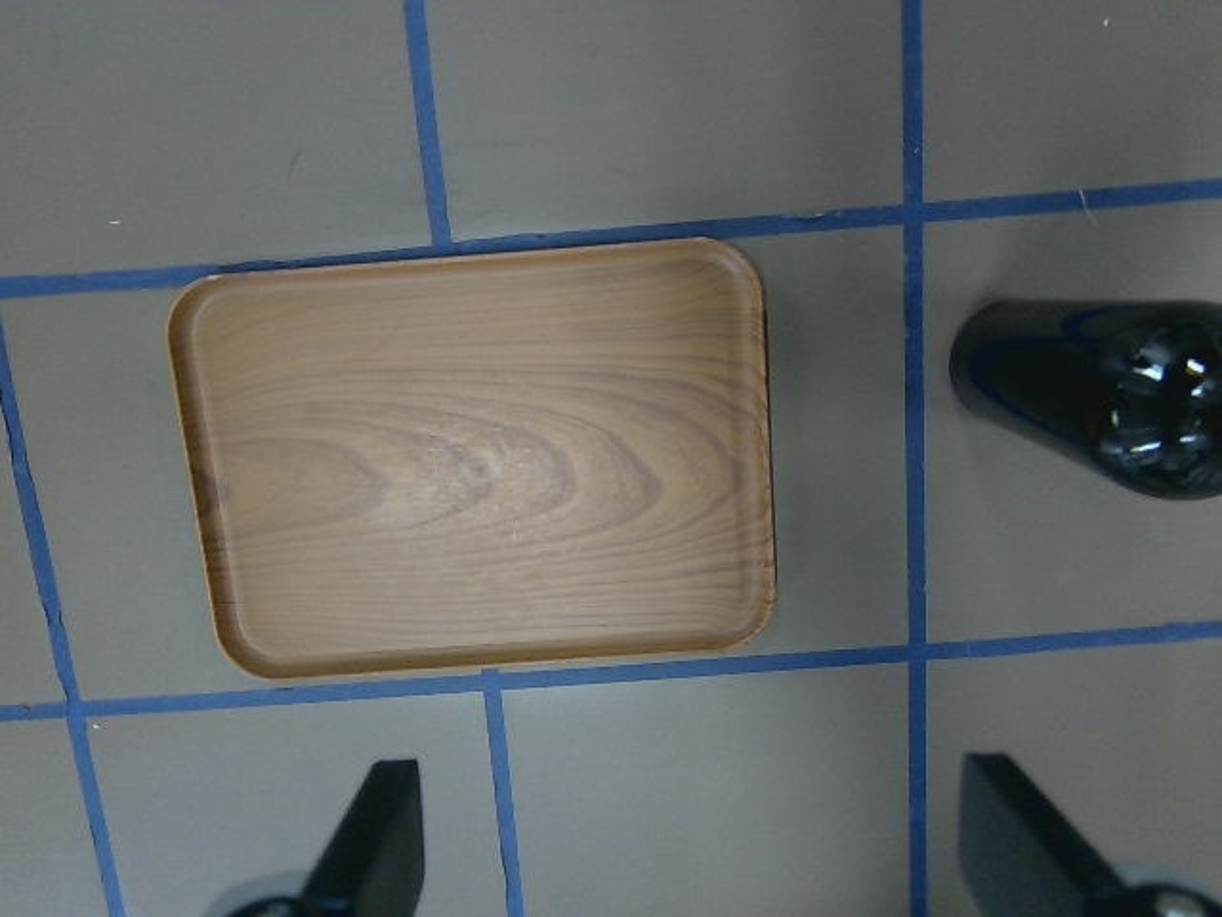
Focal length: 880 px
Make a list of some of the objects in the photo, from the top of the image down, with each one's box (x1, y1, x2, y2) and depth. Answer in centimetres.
1. brown wooden tray: [168, 239, 773, 676]; 47.4 cm
2. black glossy bottle: [951, 302, 1222, 499]; 32.2 cm

